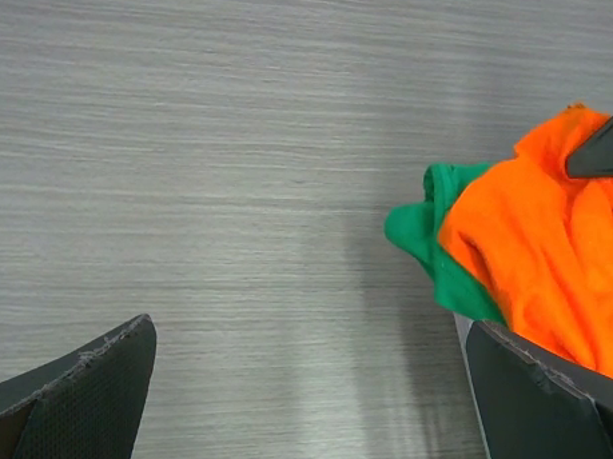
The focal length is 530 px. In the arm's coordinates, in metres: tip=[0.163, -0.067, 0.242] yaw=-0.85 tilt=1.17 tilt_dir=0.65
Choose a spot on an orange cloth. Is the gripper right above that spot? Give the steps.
Orange cloth: at (596, 274)
Spot straight below the gripper: (262, 388)
Gap right in the picture ≈ 0.171 m
Gap up in the picture ≈ 0.054 m
Picture right, in the arm's axes = (cos(yaw), sin(yaw)) = (cos(-0.85), sin(-0.85)) = (0.660, -0.751)
Picture up, in the arm's axes = (-sin(yaw), cos(yaw)) = (0.751, 0.660)
Move = gap right · picture right + gap up · picture up = 0.171 · (0.660, -0.751) + 0.054 · (0.751, 0.660) = (0.153, -0.093) m
Goal = tip + move = (0.163, -0.067) + (0.153, -0.093) = (0.316, -0.160) m
Distance to move = √(0.153² + (-0.093)²) = 0.179 m
Lined up (within 0.02 m)? 0.179 ≥ 0.02, so no
